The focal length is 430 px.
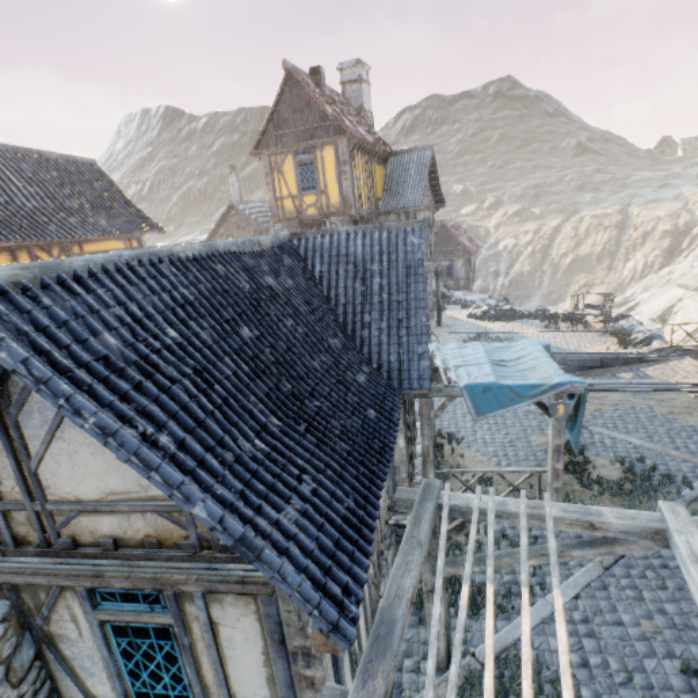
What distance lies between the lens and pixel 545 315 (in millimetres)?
25701

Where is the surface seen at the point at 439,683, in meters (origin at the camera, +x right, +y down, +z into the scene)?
(1.33, 4.88, 6.16)

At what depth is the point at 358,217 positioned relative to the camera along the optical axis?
2139 cm

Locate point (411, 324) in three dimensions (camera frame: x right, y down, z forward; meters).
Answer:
(1.28, -0.49, 8.75)

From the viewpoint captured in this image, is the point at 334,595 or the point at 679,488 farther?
the point at 679,488

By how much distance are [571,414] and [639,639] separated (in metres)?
4.30

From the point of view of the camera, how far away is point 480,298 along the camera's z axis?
32289mm

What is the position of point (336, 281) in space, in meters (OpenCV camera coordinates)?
(-0.25, -1.47, 9.47)

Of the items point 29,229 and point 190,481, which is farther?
point 29,229

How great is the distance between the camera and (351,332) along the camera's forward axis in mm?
8929

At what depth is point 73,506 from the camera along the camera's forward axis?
4.46m

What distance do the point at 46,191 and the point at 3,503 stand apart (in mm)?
13377

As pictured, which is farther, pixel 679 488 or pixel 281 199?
pixel 281 199

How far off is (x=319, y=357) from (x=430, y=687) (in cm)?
470

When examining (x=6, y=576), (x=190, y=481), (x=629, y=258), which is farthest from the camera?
(x=629, y=258)

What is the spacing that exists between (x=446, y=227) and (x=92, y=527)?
119 feet

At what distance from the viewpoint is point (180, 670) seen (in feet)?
15.3

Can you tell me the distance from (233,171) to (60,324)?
36813 millimetres

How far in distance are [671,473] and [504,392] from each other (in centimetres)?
530

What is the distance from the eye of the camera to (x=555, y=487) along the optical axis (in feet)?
30.5

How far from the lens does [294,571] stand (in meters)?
3.40

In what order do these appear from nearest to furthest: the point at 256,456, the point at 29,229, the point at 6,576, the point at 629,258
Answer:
the point at 256,456 → the point at 6,576 → the point at 29,229 → the point at 629,258

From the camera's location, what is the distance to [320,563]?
11.9 ft
